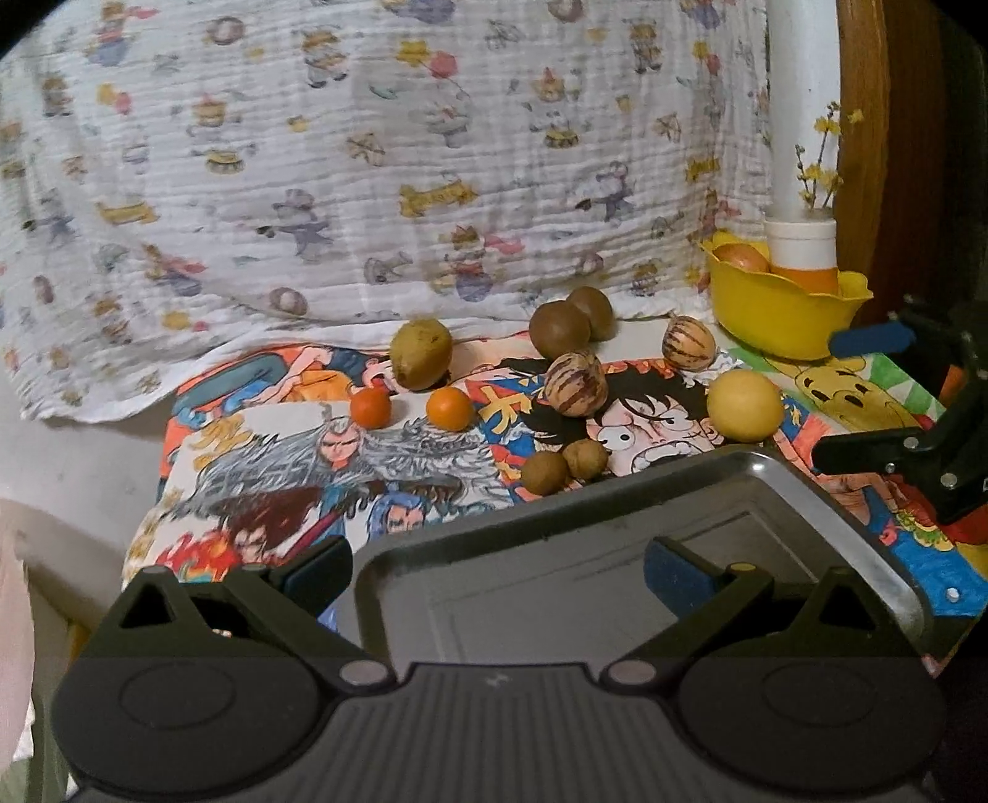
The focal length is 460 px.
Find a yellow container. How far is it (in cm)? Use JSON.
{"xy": [766, 311], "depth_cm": 39.8}
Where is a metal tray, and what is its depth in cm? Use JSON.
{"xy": [543, 581], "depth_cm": 23.6}
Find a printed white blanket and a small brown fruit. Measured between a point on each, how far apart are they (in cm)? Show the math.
Printed white blanket: at (224, 180), depth ≈ 31.5 cm
Small brown fruit: at (543, 472), depth ≈ 28.5 cm
Gap across the image ≈ 37.6 cm
Depth gap = 31.5 − 28.5 = 3.0 cm
Distance = √(gap across the image² + depth gap²) = √(37.6² + 3.0²) = 37.7 cm
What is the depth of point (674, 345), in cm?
40.2
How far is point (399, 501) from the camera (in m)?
0.28
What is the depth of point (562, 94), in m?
0.35
